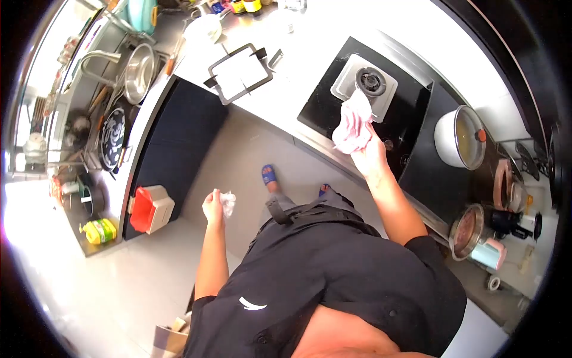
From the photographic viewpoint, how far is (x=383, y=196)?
1.239 feet

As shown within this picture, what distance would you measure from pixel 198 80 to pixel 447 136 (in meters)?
0.94

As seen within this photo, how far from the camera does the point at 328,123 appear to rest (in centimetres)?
59.4

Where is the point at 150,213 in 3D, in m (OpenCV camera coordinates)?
(-0.719, 0.246, 0.765)

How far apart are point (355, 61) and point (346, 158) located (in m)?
0.37

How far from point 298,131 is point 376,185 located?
0.32 metres

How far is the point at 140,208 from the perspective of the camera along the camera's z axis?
74.2 centimetres

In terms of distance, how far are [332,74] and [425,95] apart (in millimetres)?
435

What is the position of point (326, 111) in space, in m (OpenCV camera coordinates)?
(0.144, -0.191, 0.591)

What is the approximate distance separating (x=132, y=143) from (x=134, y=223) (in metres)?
0.46

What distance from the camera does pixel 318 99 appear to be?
0.59 metres

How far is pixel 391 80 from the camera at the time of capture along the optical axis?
537mm

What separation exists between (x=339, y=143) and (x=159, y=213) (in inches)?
36.59

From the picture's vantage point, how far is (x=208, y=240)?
0.46 metres

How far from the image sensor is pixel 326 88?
58.2 centimetres

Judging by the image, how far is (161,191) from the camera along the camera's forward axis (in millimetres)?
843

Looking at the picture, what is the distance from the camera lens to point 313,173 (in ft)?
4.42

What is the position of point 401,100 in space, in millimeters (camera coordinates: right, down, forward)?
(481, -275, 604)
